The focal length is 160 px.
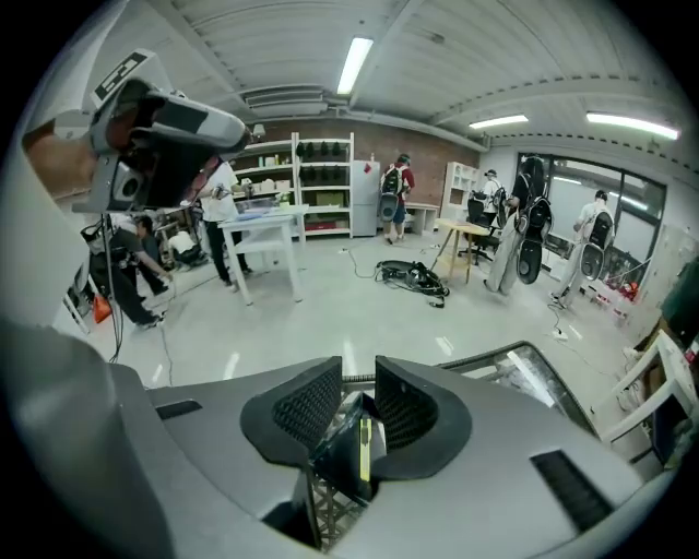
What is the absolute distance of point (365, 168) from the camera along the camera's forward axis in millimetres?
2698

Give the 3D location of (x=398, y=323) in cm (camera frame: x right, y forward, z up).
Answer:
(33.1, 128.9, -36.2)

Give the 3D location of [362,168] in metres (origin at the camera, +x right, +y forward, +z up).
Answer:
(0.091, 2.685, 2.014)

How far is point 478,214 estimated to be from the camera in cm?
222.0

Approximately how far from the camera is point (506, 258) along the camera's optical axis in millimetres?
1473

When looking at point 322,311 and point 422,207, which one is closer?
point 322,311

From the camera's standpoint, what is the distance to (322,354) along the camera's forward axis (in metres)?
1.040

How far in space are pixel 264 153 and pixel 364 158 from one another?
6.722 ft

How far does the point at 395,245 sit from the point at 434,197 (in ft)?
6.915

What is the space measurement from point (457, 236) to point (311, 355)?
1.696 metres

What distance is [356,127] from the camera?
8.845 ft

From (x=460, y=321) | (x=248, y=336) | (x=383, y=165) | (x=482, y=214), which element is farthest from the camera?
(x=383, y=165)

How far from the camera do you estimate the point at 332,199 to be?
304.3 cm

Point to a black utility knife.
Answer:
(365, 448)

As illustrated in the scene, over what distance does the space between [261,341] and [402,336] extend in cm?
105.7

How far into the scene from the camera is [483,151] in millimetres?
3065

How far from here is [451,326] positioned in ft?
4.067

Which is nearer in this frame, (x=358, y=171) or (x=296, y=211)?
(x=296, y=211)
